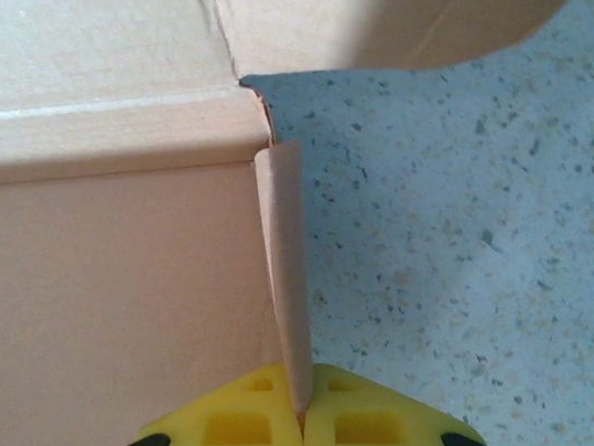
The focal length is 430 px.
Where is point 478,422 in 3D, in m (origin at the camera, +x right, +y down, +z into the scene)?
(0.053, 0.058, 0.123)

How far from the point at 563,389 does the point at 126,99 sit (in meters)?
0.149

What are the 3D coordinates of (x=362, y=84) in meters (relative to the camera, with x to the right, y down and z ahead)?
(0.019, -0.040, 0.124)

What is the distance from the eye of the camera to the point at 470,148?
123mm

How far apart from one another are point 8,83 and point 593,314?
0.180 m

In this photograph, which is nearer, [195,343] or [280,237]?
[280,237]

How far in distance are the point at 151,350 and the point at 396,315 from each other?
0.069 m

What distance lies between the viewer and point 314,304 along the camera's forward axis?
0.126m

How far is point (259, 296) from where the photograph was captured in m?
0.112

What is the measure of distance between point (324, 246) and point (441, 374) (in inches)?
1.98

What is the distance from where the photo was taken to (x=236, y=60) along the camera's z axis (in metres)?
0.121

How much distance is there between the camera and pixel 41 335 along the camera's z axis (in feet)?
0.388

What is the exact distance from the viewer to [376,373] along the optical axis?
0.126 metres

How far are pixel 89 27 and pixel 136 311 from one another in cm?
8.2

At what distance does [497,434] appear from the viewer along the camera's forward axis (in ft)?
0.404

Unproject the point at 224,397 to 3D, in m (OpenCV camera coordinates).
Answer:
(-0.013, 0.031, 0.075)

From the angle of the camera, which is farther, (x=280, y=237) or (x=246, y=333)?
(x=246, y=333)

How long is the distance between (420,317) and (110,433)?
93mm

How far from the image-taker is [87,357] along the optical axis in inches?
4.61

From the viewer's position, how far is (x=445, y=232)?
4.86 inches
